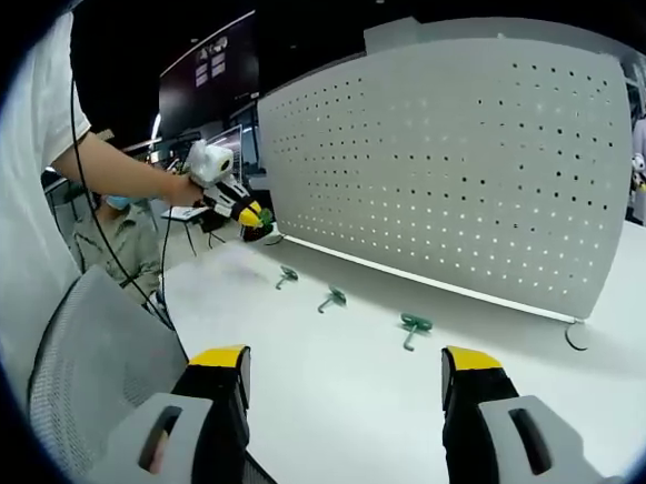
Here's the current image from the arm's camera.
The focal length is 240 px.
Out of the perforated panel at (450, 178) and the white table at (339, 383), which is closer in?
white table

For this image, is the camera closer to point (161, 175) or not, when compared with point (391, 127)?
No

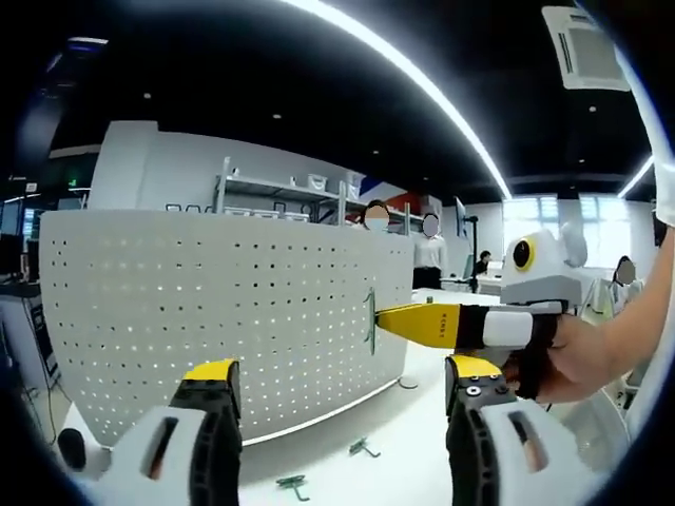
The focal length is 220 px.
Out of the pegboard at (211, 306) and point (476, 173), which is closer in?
pegboard at (211, 306)

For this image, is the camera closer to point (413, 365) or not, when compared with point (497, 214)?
Yes

